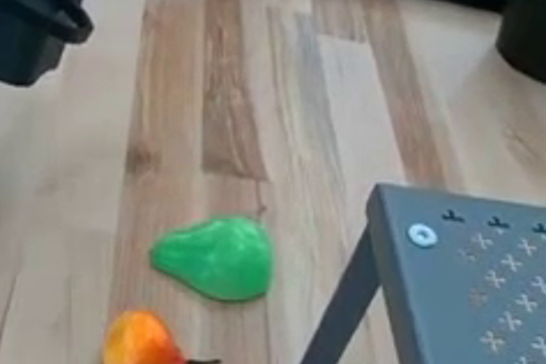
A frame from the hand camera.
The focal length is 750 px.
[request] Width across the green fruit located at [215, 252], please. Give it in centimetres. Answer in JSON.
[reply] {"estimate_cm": 3.9}
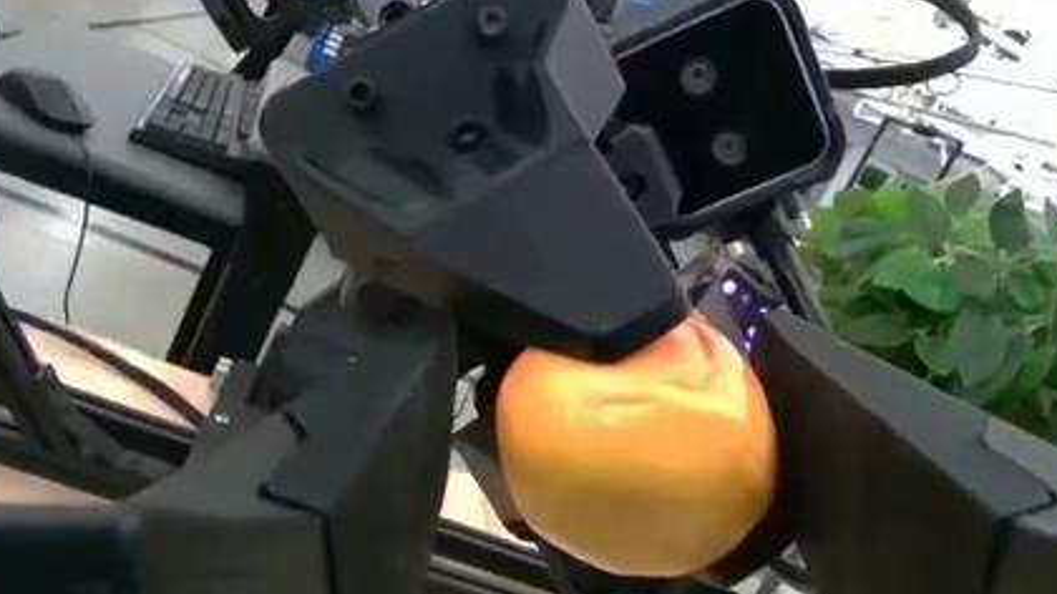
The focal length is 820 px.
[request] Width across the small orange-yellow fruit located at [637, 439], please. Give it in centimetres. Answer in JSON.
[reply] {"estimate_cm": 3.0}
